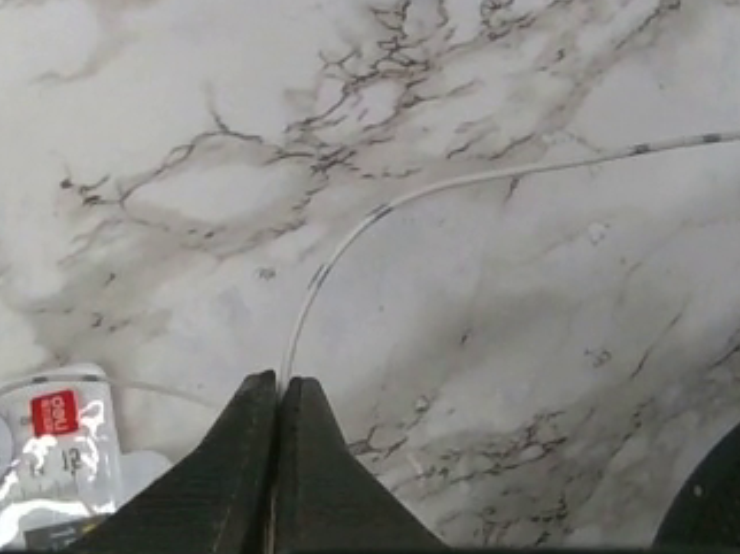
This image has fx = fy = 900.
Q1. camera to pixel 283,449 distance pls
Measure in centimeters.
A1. 10.7 cm

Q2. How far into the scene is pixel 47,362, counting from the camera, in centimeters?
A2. 27.0 cm

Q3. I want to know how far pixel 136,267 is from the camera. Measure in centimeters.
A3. 28.0 cm

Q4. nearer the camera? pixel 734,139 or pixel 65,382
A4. pixel 65,382

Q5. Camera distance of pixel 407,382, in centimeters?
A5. 27.6 cm

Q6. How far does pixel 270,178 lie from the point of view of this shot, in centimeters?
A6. 29.1 cm

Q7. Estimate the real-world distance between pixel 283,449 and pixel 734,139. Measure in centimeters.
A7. 24.6 cm

